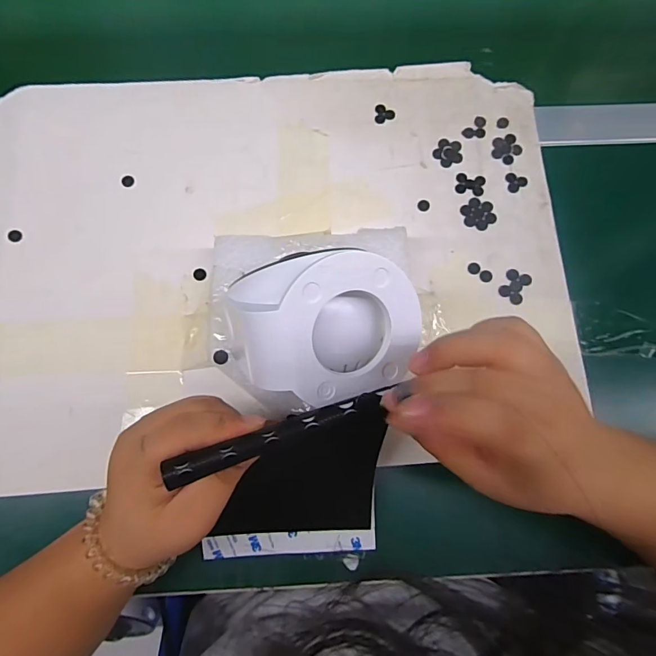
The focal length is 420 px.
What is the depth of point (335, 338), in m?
0.217
